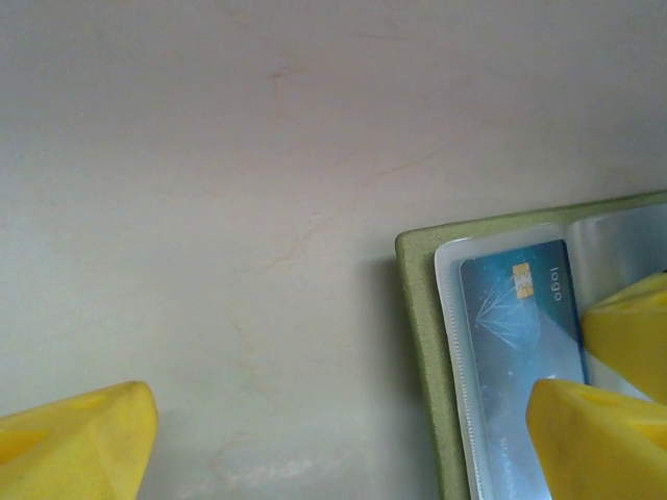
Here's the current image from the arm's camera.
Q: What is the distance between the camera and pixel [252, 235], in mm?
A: 124 mm or so.
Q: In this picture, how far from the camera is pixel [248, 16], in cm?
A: It's about 12.7 cm away.
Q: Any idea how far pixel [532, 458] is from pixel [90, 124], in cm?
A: approx 16.5 cm
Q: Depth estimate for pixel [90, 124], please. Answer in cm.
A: Approximately 11.3 cm.
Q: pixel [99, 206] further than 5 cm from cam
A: yes
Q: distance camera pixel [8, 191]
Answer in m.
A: 0.106 m or so.
